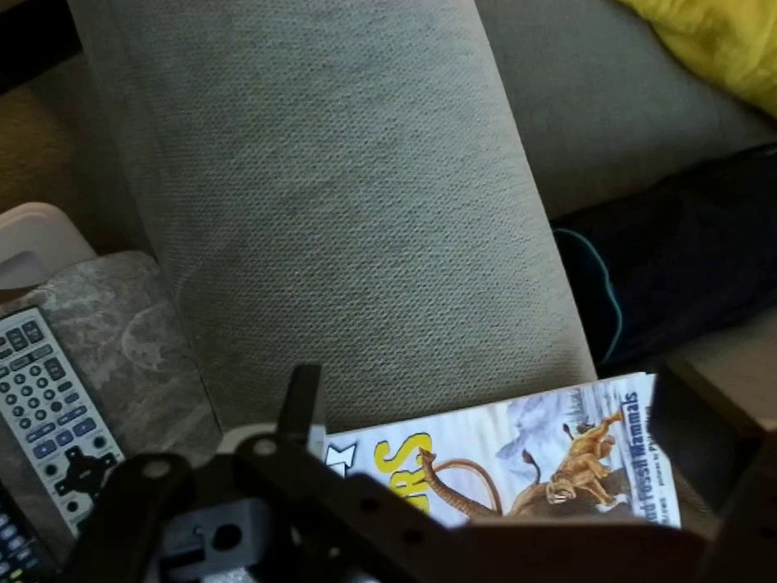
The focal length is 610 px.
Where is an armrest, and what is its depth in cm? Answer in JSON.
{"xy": [339, 208], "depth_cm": 33.7}
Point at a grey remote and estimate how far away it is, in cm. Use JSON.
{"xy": [42, 410], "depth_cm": 39.6}
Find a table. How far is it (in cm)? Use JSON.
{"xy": [129, 326], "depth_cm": 43.4}
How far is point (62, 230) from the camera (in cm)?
78.3
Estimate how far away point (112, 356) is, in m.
0.43
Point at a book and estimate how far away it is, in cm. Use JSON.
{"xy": [547, 459], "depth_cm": 35.7}
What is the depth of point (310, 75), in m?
0.34
